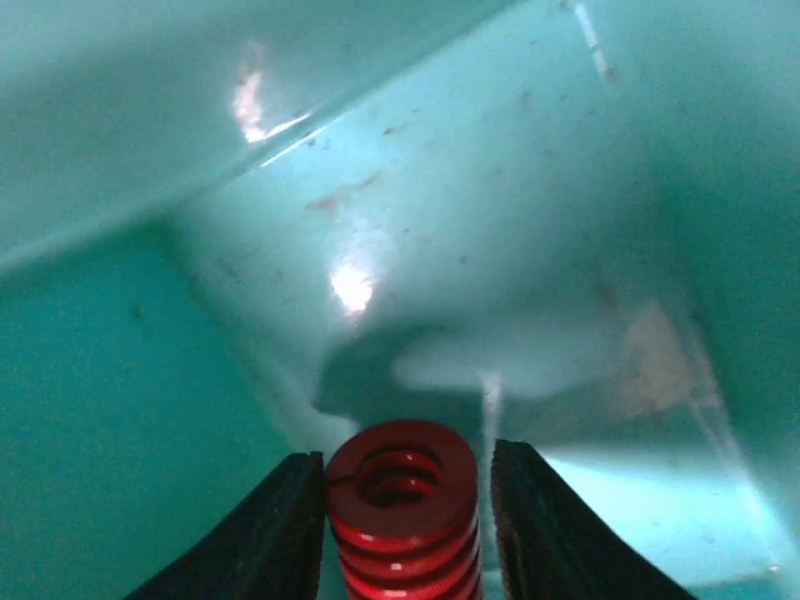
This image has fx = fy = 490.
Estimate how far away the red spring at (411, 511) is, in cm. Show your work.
Real span ≈ 2.6 cm
Endpoints: (329, 515), (476, 508)
Span in the image = √((476 - 329)² + (515 - 508)²) = 147 px
Distance from the camera = focal length · real span / span in the image = 490 · 2.6 / 147 = 8.7 cm
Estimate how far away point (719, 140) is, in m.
0.072
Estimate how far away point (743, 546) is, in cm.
10.5
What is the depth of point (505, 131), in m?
0.078
